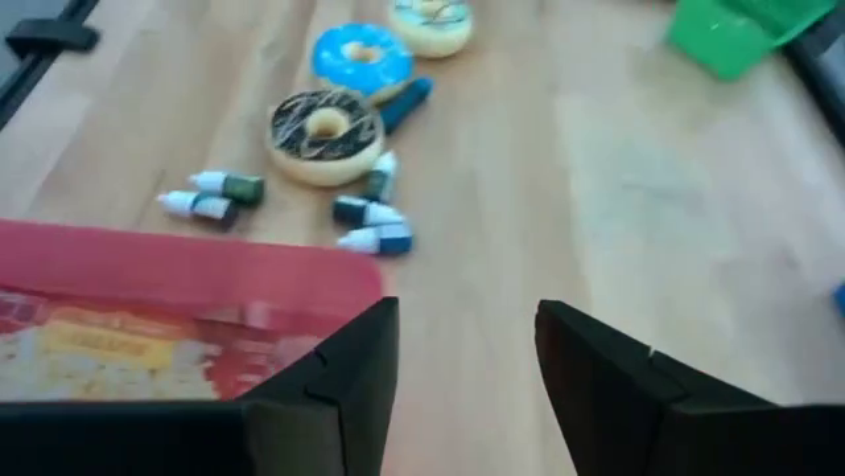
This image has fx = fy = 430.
With 40 centimetres more along my pointing direction, would I still be short of the doughnut at (326, 127)?
Answer:
No
Is the gripper currently to the right of the doughnut at (326, 127), so that it must move left?
Answer:
Yes
I'm the arm. In my wrist camera, how far is the doughnut at (326, 127) above or below where I'm pointing? Roughly is fine. Don't use digits.
Answer:
Two centimetres up
